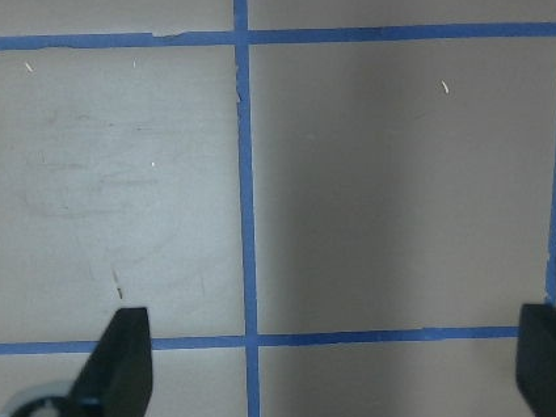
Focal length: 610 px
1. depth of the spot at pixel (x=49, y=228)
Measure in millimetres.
470mm
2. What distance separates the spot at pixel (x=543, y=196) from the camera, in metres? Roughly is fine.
0.47m
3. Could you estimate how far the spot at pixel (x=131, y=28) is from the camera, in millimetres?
431mm
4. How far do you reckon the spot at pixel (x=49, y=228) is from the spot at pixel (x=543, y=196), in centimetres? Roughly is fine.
38cm
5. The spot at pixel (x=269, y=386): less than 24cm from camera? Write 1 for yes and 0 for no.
0
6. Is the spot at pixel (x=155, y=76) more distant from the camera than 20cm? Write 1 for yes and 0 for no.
1
